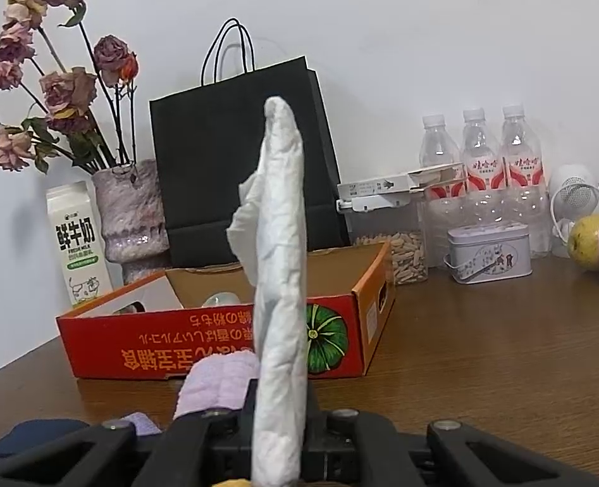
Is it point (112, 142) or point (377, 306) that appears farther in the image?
point (112, 142)

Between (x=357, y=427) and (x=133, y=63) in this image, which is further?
(x=133, y=63)

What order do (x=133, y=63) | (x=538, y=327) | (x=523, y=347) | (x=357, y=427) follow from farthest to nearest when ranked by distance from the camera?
(x=133, y=63) → (x=538, y=327) → (x=523, y=347) → (x=357, y=427)

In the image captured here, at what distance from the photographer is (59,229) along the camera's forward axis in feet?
2.144

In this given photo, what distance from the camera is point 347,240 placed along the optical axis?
24.85 inches

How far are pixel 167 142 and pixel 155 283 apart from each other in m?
0.206

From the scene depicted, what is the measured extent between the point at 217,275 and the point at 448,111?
1.364 ft

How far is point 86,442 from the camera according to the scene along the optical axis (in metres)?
0.075

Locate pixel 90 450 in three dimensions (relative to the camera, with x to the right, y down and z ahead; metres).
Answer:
(-0.037, 0.037, 0.073)

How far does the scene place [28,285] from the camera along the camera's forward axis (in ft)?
2.940

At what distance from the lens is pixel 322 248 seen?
624 mm

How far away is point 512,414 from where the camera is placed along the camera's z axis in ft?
0.860

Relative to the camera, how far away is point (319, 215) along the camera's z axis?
61.6 cm

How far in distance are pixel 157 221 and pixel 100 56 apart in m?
0.262

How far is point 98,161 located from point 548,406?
0.678m

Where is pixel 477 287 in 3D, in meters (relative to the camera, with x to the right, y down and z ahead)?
(0.217, 0.051, 0.541)

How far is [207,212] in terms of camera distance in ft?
2.159

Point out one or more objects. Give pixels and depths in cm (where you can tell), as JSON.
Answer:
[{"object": "apple", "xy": [588, 237], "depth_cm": 48.7}, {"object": "tin", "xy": [489, 254], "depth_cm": 55.6}, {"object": "open red cardboard box", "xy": [214, 342]}, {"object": "crumpled white tissue", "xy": [280, 266], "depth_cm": 9.7}]
